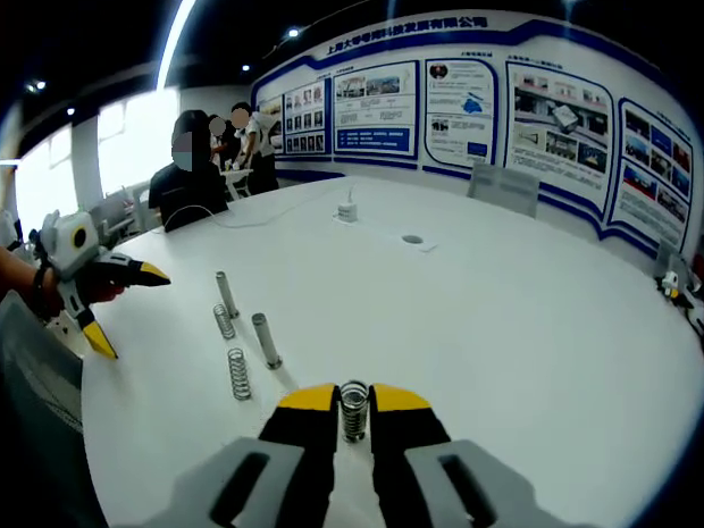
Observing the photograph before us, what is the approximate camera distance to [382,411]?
0.08 meters

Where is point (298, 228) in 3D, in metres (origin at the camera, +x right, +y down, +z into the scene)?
(-0.117, -0.077, 0.506)

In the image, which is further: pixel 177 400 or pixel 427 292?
pixel 427 292

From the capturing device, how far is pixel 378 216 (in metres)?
0.59

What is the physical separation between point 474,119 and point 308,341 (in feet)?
7.16

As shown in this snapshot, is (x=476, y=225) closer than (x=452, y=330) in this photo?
No

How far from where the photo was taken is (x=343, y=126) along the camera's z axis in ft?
8.47

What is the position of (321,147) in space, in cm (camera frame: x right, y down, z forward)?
(-41.3, -160.0, 297.3)

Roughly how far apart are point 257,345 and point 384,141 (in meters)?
2.55

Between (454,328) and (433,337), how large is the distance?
3.2 cm

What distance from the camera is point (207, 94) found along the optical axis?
3166mm

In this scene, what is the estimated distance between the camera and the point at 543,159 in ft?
4.28

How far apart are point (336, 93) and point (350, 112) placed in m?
0.38

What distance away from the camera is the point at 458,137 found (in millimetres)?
1761

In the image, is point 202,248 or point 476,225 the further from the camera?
point 476,225

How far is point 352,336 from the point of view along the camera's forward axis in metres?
0.23

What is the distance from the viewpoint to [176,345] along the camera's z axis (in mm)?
205

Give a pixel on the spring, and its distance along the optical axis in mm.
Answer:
[353, 419], 117 mm
